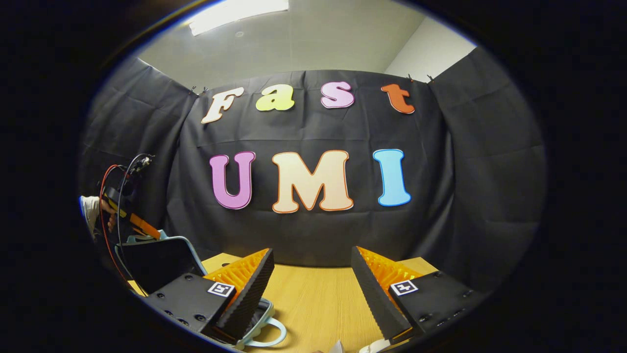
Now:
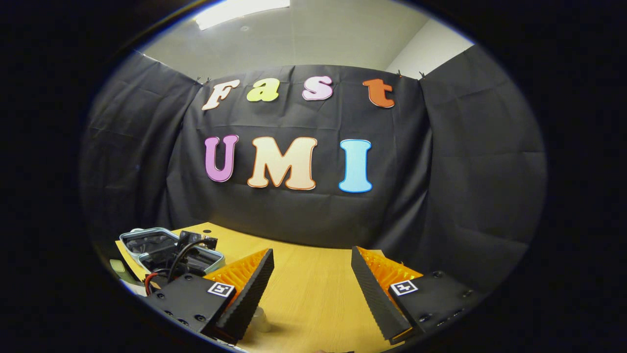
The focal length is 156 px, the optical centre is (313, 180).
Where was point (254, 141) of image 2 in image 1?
[275, 158]
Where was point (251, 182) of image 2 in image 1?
[276, 208]
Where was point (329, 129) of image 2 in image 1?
[358, 140]
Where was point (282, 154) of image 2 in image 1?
[311, 171]
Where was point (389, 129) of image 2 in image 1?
[416, 136]
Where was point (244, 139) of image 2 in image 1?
[261, 157]
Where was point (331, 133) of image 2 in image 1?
[361, 144]
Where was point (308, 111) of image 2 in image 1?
[331, 120]
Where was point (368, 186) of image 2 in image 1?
[407, 197]
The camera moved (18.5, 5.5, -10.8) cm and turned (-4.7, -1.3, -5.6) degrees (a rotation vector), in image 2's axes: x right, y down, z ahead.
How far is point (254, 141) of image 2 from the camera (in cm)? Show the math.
In image 1: (275, 158)
Lens distortion: too large to triangulate
Estimated depth ~ 84.1 cm
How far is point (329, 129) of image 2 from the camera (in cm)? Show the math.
In image 1: (358, 140)
Lens distortion: too large to triangulate
Estimated depth ~ 83.3 cm
